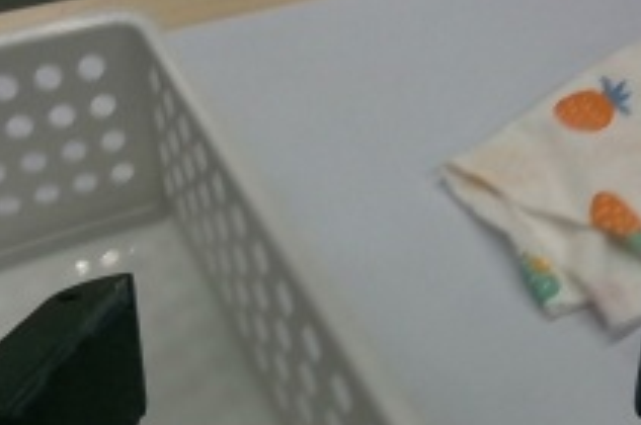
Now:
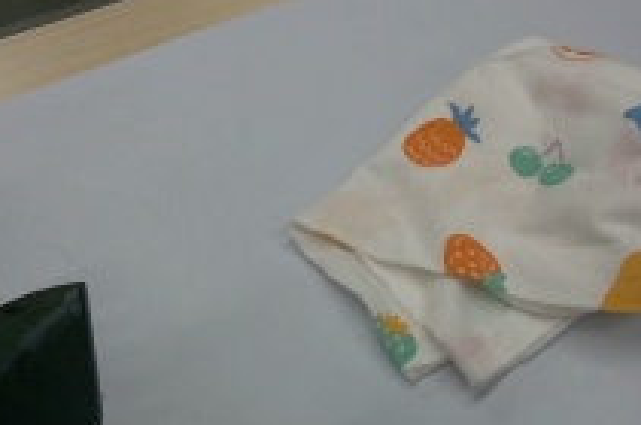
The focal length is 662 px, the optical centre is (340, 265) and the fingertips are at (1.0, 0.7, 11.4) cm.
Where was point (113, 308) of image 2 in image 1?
[279, 214]
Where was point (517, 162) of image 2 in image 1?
out of view
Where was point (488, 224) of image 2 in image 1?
[634, 187]
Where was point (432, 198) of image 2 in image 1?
[581, 159]
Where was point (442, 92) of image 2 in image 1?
[593, 66]
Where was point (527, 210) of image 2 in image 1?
out of view
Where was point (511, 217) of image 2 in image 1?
out of view
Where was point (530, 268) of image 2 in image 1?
out of view
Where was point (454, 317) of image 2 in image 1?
[596, 265]
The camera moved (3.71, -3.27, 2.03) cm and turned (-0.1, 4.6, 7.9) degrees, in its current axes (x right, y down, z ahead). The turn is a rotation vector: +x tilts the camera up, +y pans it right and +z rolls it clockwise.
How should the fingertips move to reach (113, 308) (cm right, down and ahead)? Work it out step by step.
Match in image 1: (279, 214)
Lens distortion: small
With the camera's turn undone = (279, 214) rotated by (0.1, -4.6, -7.9) degrees = (218, 225)
Parallax in x = 218 - 113 = 105 px
Pixels from centre = 218 - 340 = -122 px
Depth = (focal length * move right - pixels from centre * move ahead) / parallax = (662 * 3.71 - (-122) * 2.03) / 105 = (2456.02 - (-247.66)) / 105 = 2703.68 / 105 = 25.7 cm
Right of the camera = (x - centre x) * depth / focal length = (113 - 340) * 25.7 / 662 = -8.8 cm
Down from the camera = (y - centre y) * depth / focal length = (308 - 265) * 25.7 / 662 = 1.7 cm
From the fingertips = (right, down, depth) - fingertips = (-8.8, 1.7, 25.7) - (1.0, 0.7, 11.4) = (-9.8, 1.0, 14.3) cm
Between the fingers? no
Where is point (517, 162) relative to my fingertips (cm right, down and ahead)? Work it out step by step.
Match in image 1: out of view, so can't triangulate
Depth by eye ≈ 29.1 cm
Right of the camera = (x - centre x) * depth / focal length = (517 - 340) * 29.1 / 662 = 7.8 cm
Down from the camera = (y - centre y) * depth / focal length = (162 - 265) * 29.1 / 662 = -4.5 cm
From the fingertips = (right, down, depth) - fingertips = (7.8, -4.5, 29.1) - (1.0, 0.7, 11.4) = (6.8, -5.2, 17.7) cm
Between the fingers? no
